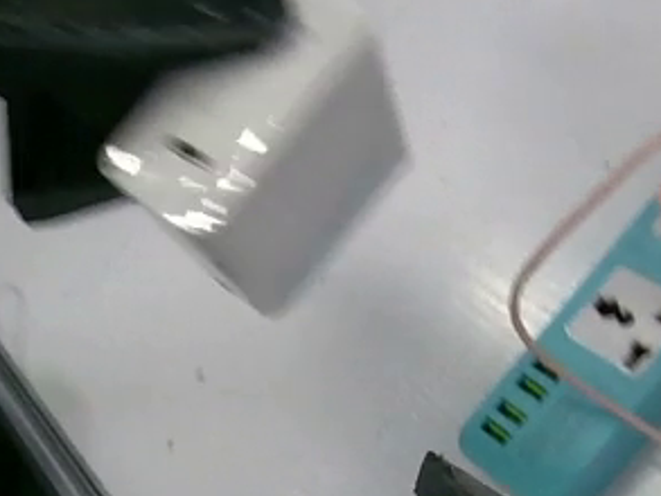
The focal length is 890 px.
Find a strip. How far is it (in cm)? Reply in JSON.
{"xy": [610, 366], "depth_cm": 32.7}
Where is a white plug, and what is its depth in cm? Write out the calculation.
Position in the image: (260, 140)
Edges: (184, 239), (372, 32)
Size in the image = √((372 − 184)² + (239 − 32)²) = 280 px
True size ≈ 5.3 cm
Depth = focal length × true size ÷ size in the image = 890 × 5.3 ÷ 280 = 16.8 cm
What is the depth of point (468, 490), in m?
0.123
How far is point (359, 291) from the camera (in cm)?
44.0
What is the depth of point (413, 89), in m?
0.463
